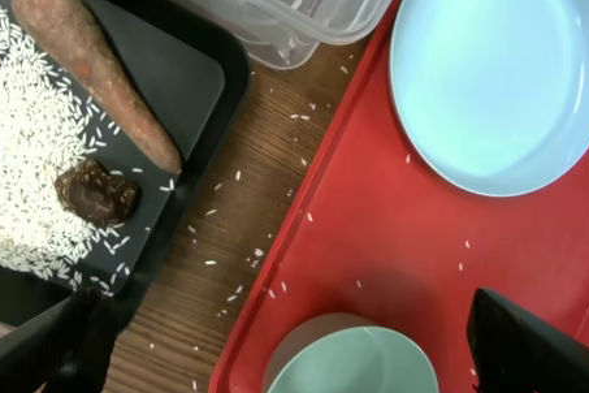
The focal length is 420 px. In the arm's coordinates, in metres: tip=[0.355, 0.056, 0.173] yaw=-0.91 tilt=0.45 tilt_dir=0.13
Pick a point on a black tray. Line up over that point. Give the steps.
Black tray: pixel (207, 56)
Where the gripper would land: (222, 194)
Gap right in the image ≈ -0.009 m
Gap up in the image ≈ 0.087 m
Image right, in the arm's axes = (cos(yaw), sin(yaw)) = (cos(-0.91), sin(-0.91)) = (0.614, -0.790)
Image up, in the arm's axes = (-sin(yaw), cos(yaw)) = (0.790, 0.614)
Move = gap right × image right + gap up × image up = -0.009 × (0.614, -0.790) + 0.087 × (0.790, 0.614) = (0.063, 0.061) m
Goal = tip + move = (0.355, 0.056) + (0.063, 0.061) = (0.418, 0.117) m
Length of the move = √(0.063² + 0.061²) = 0.088 m
Already lined up (within 0.02 m)? 0.088 ≥ 0.02, so no
